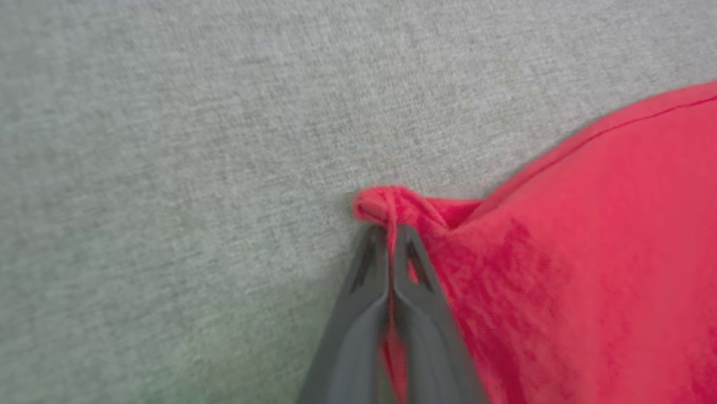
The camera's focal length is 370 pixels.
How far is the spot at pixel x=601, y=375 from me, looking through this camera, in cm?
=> about 9.4 cm
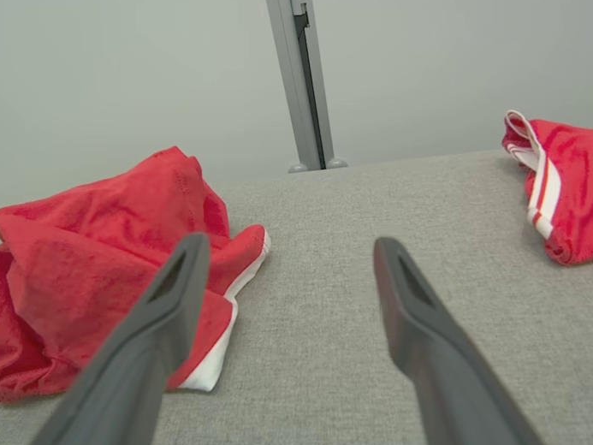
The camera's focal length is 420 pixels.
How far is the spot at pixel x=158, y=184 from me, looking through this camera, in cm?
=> about 25.9 cm
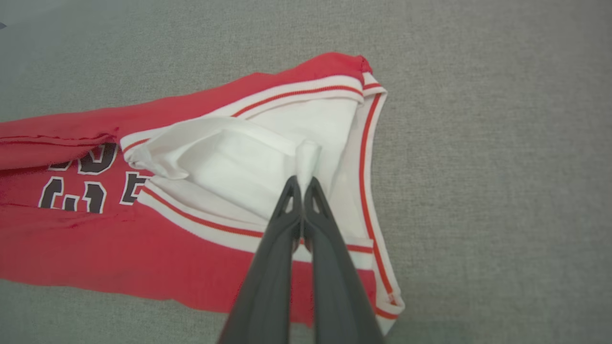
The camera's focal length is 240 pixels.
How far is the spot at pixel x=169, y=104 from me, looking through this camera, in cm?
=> about 17.7 cm
